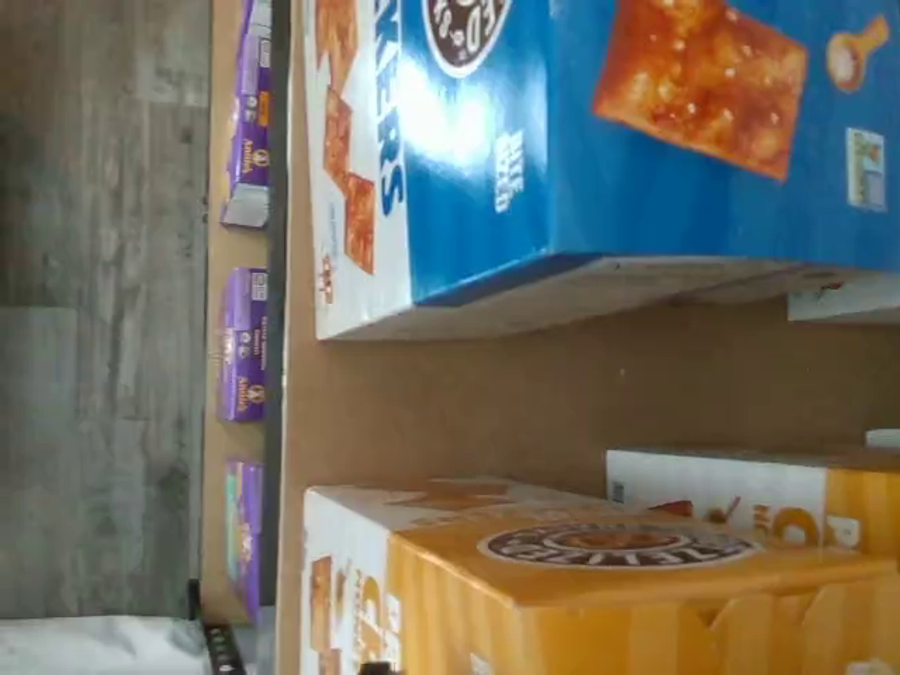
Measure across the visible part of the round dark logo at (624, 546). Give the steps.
Physical size: about 5.2 cm
Endpoints: (480, 546), (758, 546)
Size in pixels = 758 - 480 = 278 px
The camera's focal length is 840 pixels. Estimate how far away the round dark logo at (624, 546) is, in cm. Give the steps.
Depth = focal length * physical size / size in pixels = 840 * 5.2 / 278 = 15.7 cm
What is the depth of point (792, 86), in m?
0.14
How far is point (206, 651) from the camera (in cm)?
82.0
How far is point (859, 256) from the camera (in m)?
0.14
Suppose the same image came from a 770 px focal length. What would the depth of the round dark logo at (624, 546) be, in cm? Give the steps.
Depth = focal length * physical size / size in pixels = 770 * 5.2 / 278 = 14.4 cm
